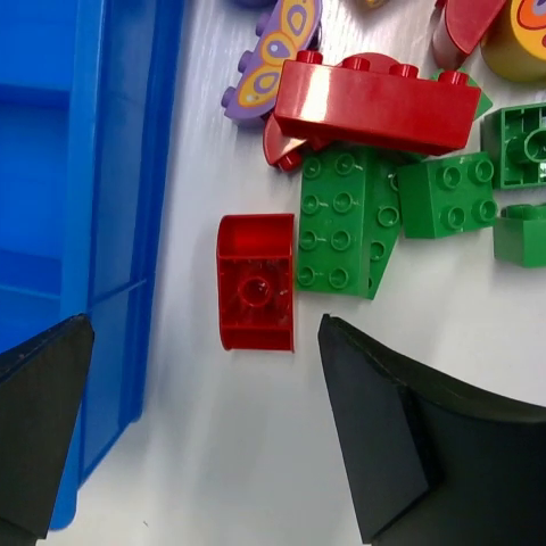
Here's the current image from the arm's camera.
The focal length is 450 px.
**Question:** Please say which is closer to the gripper's fingertips: the red lego @ 254,241 or the red curved plastic brick @ 465,19.
a) the red curved plastic brick
b) the red lego
**Answer:** b)

**Question:** Which way, left or right, should the red lego @ 254,241 be dragged across the image to reach the green brick @ 445,193?
a) left
b) right
**Answer:** b)

**Question:** For the green brick @ 445,193 to end up at the bright blue plastic tray @ 13,118, does it shift right or left?
a) right
b) left
**Answer:** b)

**Question:** The bright blue plastic tray @ 13,118 is the goal; which way does the red curved plastic brick @ 465,19 move relative to the camera: farther or closer?
a) closer
b) farther
**Answer:** b)

**Question:** Which vertical direction in the image is the red lego @ 254,241 from the bright blue plastic tray @ 13,118? Pick up or down.
a) up
b) down
**Answer:** b)

